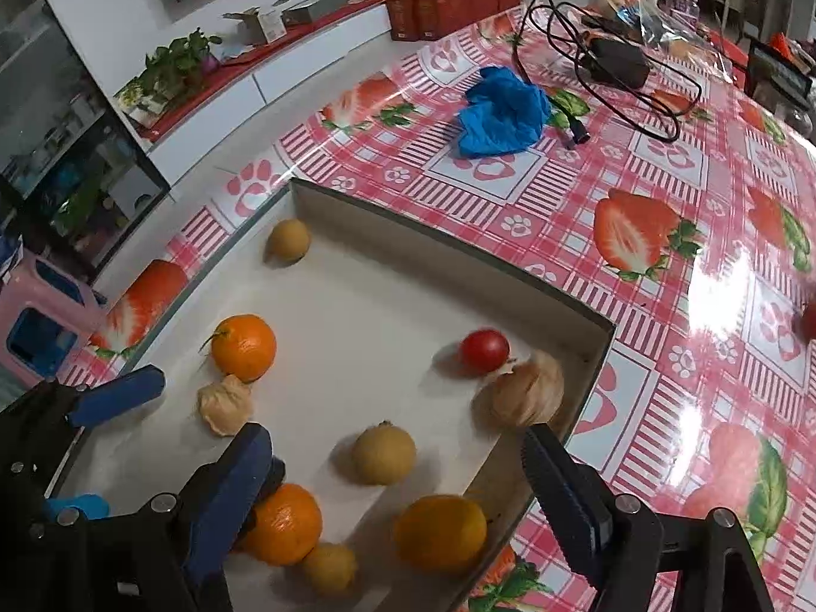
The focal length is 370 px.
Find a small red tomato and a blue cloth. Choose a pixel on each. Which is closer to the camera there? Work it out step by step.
Small red tomato: at (486, 348), depth ≈ 16.4 cm
Blue cloth: at (506, 113), depth ≈ 25.5 cm
Compare the depths: 16.4 < 25.5
Answer: small red tomato
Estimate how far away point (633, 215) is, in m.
0.203
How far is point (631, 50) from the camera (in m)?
0.249
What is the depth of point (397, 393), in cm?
17.6
